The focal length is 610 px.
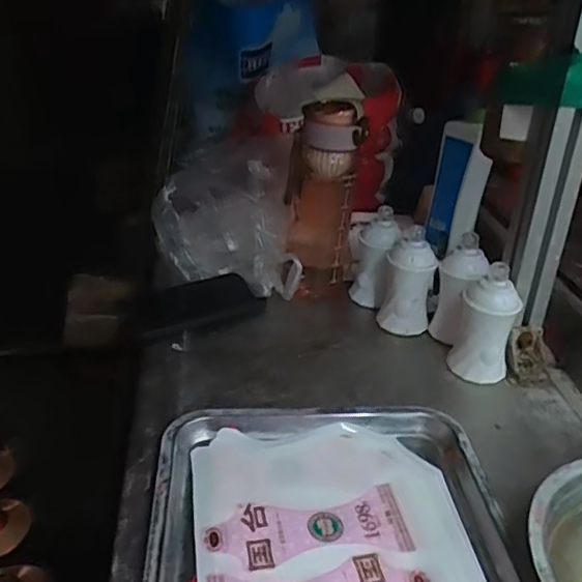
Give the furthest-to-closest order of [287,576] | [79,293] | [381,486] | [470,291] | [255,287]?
[79,293] → [255,287] → [470,291] → [381,486] → [287,576]

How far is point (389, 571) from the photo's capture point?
42.6 centimetres

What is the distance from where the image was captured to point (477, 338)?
608 mm

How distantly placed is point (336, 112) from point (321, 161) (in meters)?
0.055

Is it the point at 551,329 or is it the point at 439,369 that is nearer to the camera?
the point at 439,369

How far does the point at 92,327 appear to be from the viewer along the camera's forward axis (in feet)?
2.989

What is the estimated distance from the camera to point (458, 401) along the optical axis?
0.603 m

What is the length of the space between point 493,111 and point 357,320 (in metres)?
0.272

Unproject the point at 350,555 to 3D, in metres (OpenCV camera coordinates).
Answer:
(0.043, 0.189, 0.436)

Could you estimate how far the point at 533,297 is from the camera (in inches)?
24.77

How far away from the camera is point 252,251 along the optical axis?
2.460ft

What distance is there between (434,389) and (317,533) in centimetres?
21.7

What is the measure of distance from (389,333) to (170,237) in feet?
0.954

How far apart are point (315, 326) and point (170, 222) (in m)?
0.223

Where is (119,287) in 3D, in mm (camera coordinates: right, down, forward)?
(-249, -5, 884)

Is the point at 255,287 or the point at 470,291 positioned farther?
the point at 255,287

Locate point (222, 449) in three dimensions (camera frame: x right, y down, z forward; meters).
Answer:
(-0.058, 0.135, 0.518)

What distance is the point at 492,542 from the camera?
437mm

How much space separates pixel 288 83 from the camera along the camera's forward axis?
3.319ft

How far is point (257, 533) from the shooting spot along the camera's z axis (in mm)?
447

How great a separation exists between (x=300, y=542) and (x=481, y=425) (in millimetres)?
222

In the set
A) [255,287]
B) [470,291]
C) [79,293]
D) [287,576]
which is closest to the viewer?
[287,576]

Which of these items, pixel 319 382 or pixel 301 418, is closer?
pixel 301 418
